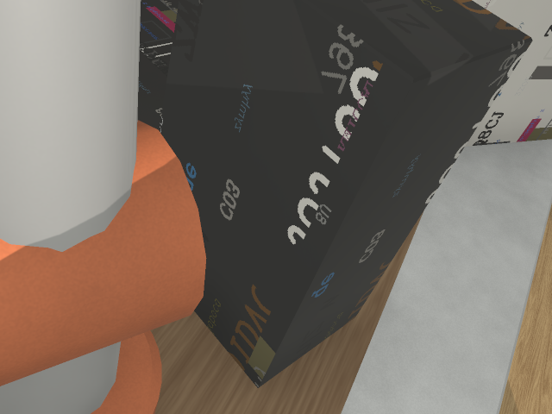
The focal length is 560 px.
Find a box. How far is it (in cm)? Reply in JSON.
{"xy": [318, 149], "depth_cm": 16.7}
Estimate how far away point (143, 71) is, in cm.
36.8
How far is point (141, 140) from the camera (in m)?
0.144
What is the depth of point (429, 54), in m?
0.148
